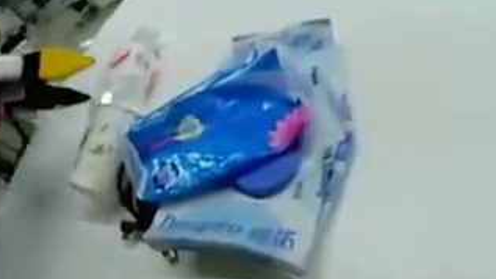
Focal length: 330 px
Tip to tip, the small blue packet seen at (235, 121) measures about 0.13 m.
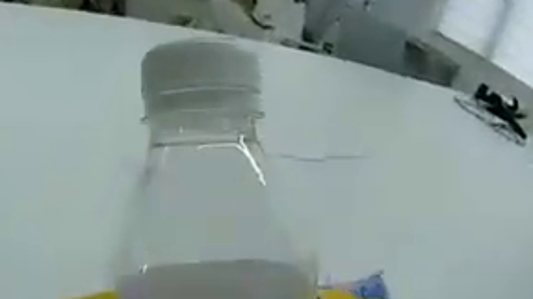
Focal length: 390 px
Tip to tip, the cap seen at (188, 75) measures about 0.03 m.
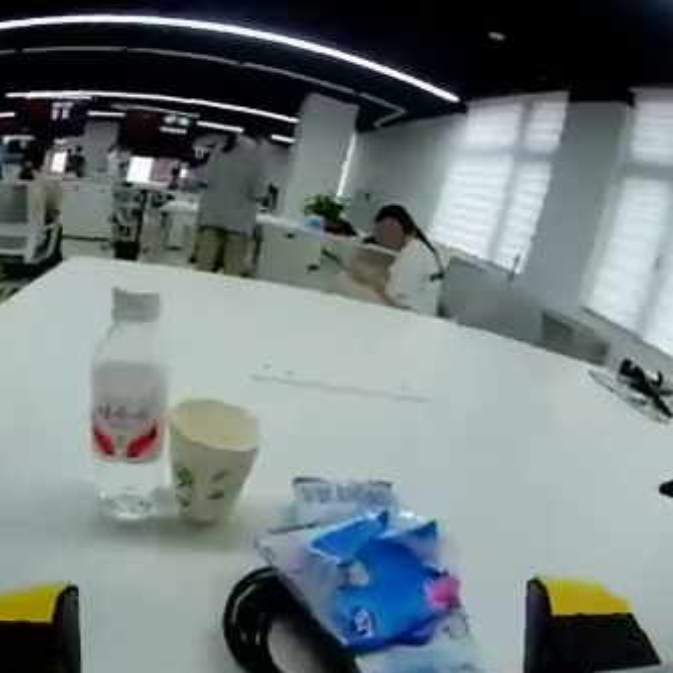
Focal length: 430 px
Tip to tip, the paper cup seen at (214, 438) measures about 0.10 m.
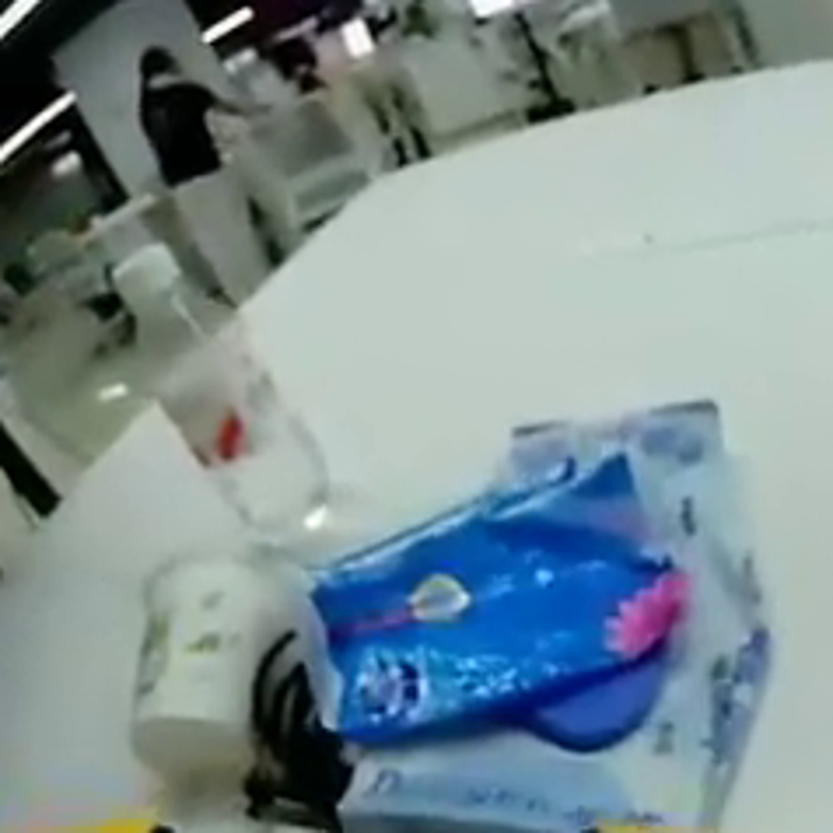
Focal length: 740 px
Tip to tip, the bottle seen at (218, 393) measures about 0.18 m.
